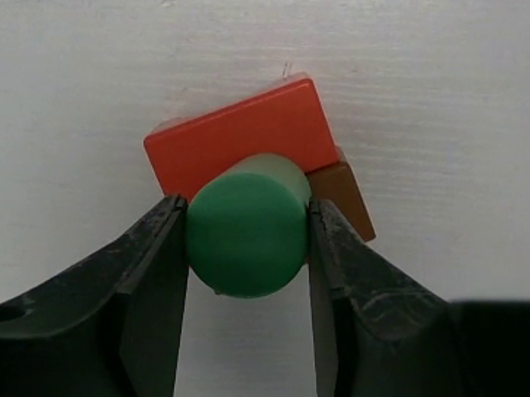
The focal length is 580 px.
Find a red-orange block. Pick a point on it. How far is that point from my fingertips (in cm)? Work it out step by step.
Where the fingertips would meet: pixel (249, 210), depth ≈ 14.9 cm
Red-orange block: pixel (243, 139), depth ≈ 18.9 cm
Ahead = object depth - fingertip depth = 18.9 - 14.9 = 4.0 cm
Right of the fingertips ≈ -0.3 cm
Down from the fingertips ≈ -1.9 cm
Straight-line distance = sqrt(ahead^2 + right^2 + down^2) = sqrt(4.0^2 + (-0.3)^2 + (-1.9)^2) = 4.4 cm
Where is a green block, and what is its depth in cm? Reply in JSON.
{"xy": [245, 216], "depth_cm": 13.8}
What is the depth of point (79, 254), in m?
0.229
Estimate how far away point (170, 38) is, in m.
0.211
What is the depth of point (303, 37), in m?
0.211
